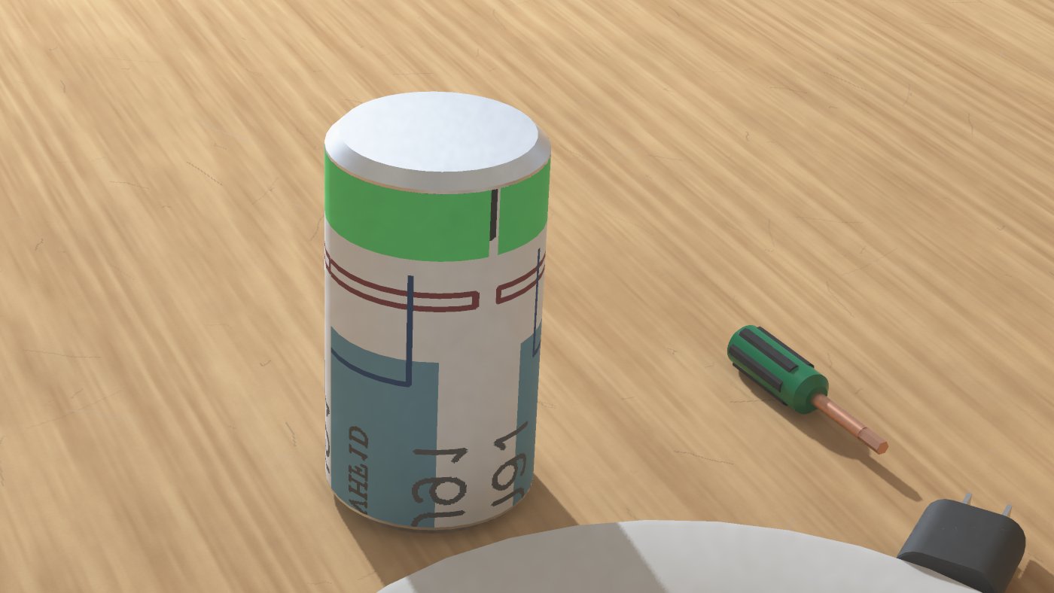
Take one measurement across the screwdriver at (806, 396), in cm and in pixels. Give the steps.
True size: about 1.5 cm
Edge pixels: (796, 410), (822, 375)
Apparent size = sqrt((822 - 796)^2 + (410 - 375)^2) = 44 px
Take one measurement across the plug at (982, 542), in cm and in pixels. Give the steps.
True size: about 3.2 cm
Edge pixels: (920, 518), (1021, 558)
Apparent size = sqrt((1021 - 920)^2 + (558 - 518)^2) = 109 px
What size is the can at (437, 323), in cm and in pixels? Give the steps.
True size: about 13.3 cm
Edge pixels: (437, 92), (437, 532)
Apparent size = 532 - 92 = 440 px
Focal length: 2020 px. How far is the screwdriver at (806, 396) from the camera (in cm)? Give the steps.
Depth = focal length * true size / apparent size = 2020 * 1.5 / 44 = 68.9 cm
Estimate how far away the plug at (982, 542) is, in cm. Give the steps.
Depth = focal length * true size / apparent size = 2020 * 3.2 / 109 = 59.3 cm
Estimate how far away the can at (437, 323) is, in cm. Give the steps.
Depth = focal length * true size / apparent size = 2020 * 13.3 / 440 = 61.1 cm
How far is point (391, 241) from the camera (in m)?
0.570
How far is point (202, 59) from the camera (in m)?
0.951
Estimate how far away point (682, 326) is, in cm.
74.2
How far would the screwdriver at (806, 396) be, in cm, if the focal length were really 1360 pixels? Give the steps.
Depth = focal length * true size / apparent size = 1360 * 1.5 / 44 = 46.4 cm
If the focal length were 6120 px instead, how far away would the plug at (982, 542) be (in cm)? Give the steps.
Depth = focal length * true size / apparent size = 6120 * 3.2 / 109 = 179.7 cm
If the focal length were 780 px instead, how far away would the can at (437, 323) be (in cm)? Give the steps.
Depth = focal length * true size / apparent size = 780 * 13.3 / 440 = 23.6 cm
